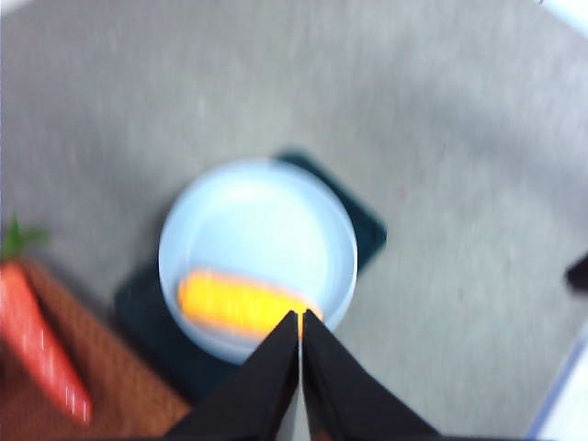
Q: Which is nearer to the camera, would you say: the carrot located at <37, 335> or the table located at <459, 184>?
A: the carrot
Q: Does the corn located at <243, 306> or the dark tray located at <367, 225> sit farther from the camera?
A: the dark tray
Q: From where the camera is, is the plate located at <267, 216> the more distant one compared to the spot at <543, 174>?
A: no
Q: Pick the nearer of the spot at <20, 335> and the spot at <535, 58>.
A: the spot at <20, 335>
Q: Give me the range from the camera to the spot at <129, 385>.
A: 33.9 centimeters
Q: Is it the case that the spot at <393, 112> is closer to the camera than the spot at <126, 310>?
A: no
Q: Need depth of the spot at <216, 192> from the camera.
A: 46.1 centimeters
